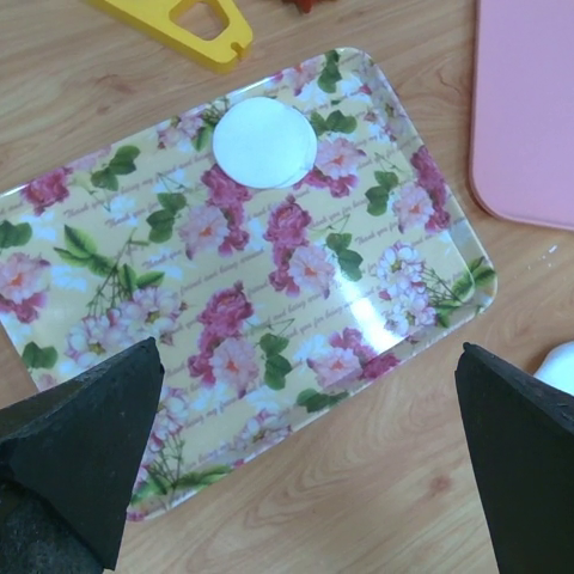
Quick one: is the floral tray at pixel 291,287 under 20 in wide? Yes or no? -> Yes
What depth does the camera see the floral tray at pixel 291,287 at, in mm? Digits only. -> 347
